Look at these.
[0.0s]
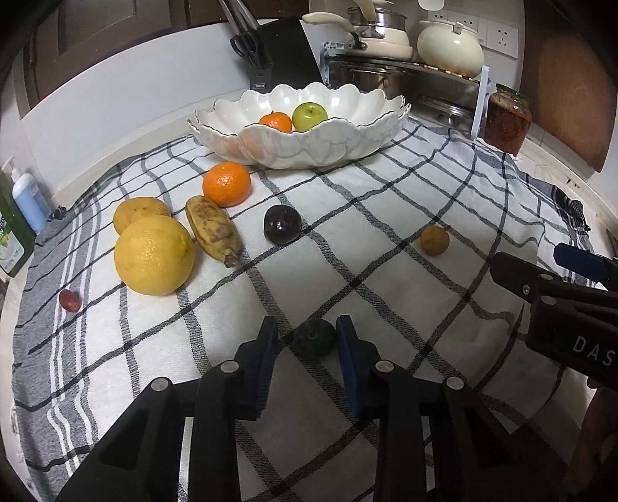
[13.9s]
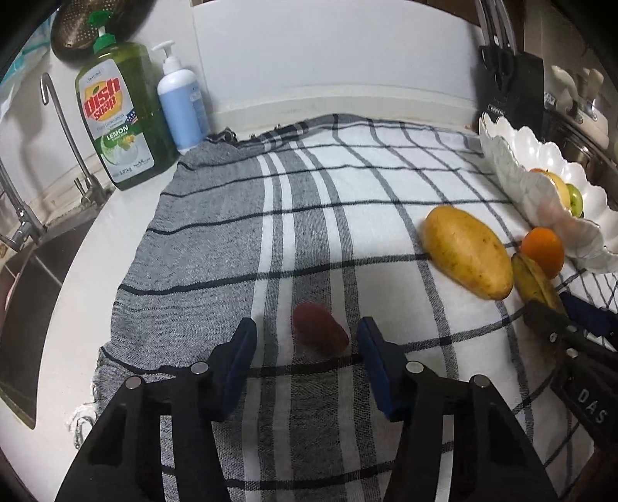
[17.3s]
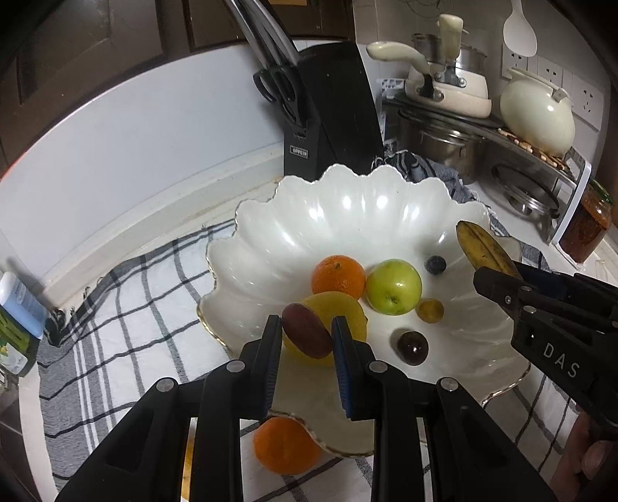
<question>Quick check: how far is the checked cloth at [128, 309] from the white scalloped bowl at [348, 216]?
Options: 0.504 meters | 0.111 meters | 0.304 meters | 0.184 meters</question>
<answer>0.304 meters</answer>
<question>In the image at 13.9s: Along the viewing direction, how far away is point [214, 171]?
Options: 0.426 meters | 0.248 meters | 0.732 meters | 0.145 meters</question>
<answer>0.248 meters</answer>
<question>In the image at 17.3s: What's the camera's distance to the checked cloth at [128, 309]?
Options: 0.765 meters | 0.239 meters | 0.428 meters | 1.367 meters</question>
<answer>0.239 meters</answer>
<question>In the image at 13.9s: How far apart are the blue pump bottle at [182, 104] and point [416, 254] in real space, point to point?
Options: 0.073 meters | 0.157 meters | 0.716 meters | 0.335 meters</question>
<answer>0.335 meters</answer>
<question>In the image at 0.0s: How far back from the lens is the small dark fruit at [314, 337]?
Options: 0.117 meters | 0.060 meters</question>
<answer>0.117 meters</answer>
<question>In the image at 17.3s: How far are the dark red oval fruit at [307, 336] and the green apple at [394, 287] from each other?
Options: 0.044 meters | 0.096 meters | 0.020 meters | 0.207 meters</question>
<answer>0.096 meters</answer>
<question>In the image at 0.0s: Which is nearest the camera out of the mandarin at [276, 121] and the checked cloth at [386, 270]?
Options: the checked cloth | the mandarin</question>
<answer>the checked cloth</answer>
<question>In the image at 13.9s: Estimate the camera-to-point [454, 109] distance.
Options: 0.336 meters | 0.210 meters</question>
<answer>0.336 meters</answer>
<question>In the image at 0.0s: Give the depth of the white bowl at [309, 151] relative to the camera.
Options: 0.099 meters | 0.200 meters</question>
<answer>0.200 meters</answer>
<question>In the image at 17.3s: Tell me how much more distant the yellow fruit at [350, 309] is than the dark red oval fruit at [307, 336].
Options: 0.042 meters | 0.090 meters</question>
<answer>0.042 meters</answer>
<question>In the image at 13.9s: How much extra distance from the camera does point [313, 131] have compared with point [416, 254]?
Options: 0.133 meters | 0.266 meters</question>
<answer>0.133 meters</answer>
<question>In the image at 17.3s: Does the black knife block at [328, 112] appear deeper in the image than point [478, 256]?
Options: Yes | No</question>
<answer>Yes</answer>
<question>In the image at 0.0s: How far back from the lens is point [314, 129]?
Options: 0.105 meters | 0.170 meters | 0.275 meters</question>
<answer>0.170 meters</answer>
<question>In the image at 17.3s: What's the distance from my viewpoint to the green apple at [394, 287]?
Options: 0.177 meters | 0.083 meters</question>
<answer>0.177 meters</answer>
